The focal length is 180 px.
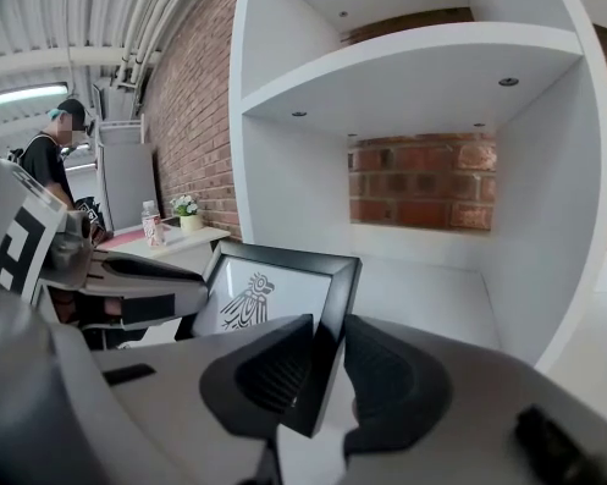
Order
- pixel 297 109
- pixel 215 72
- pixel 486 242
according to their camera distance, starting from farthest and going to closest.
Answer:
pixel 215 72, pixel 486 242, pixel 297 109

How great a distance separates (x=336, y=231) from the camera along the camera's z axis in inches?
12.76

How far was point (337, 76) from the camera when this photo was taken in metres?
0.093

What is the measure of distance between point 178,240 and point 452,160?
0.990m

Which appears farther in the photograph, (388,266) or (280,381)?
(388,266)

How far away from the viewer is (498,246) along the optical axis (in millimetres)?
168

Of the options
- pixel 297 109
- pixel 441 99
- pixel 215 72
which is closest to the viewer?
pixel 441 99

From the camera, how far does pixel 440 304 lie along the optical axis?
194 millimetres

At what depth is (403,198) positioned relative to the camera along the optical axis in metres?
0.358

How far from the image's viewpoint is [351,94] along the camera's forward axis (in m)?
0.120

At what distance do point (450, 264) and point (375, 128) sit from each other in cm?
26.0

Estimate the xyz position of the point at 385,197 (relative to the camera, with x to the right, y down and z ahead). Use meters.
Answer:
(0.185, -0.102, 0.383)

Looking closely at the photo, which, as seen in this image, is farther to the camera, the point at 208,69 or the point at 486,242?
the point at 208,69

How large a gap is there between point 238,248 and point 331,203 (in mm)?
186

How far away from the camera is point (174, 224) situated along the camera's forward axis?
1171 millimetres

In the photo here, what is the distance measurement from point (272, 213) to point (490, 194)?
397 millimetres

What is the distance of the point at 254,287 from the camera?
147mm

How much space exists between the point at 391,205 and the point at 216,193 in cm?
81.4

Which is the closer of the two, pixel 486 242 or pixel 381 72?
pixel 381 72

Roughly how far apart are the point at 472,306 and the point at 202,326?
30.6 centimetres

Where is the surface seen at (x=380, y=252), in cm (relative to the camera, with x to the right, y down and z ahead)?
(15.1, 2.1, 34.5)

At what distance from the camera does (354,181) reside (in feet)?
1.371

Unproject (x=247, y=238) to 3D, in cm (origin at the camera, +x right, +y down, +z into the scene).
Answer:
(-6.3, -0.4, 20.4)
